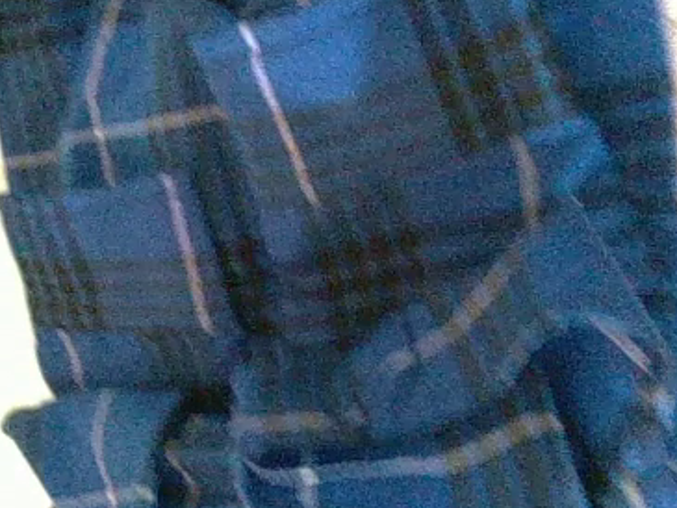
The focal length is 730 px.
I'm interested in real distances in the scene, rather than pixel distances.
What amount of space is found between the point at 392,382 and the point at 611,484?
0.205 feet

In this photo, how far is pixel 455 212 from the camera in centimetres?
21.7

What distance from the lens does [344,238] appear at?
23.0cm

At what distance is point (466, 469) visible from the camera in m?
0.187

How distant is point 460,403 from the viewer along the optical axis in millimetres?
187

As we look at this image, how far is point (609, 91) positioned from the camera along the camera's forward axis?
0.206 m

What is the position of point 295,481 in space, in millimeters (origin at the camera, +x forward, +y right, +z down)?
(189, -11, 60)

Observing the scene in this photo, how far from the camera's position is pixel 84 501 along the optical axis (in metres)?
0.262

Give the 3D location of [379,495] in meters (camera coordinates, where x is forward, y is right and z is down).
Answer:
(0.189, 0.011, 0.063)

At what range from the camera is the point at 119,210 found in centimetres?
25.2

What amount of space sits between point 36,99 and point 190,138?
10.4 centimetres

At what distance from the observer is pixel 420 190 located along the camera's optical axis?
0.217 m

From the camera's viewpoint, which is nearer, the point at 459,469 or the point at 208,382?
the point at 459,469

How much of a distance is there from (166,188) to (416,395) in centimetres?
11.2

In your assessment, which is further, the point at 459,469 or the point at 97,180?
the point at 97,180

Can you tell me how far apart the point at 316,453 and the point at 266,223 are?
3.05 inches

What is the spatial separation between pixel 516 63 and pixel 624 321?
0.077 m

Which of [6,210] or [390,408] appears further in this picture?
[6,210]

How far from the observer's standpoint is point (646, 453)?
18.8cm

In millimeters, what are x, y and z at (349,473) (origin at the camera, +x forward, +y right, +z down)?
(189, 3, 58)

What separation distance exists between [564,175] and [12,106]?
23.5 centimetres
